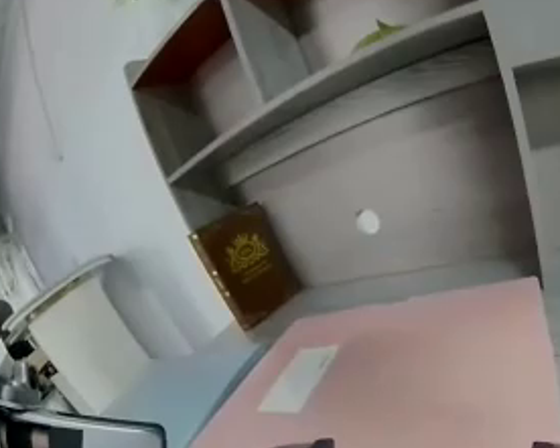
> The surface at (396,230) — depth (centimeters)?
51.9
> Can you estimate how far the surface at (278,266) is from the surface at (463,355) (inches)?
21.2
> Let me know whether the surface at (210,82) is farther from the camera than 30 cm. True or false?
True
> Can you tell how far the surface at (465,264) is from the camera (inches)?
17.1
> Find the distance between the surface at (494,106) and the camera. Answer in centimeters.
35.1
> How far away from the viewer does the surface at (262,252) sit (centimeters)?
68.8
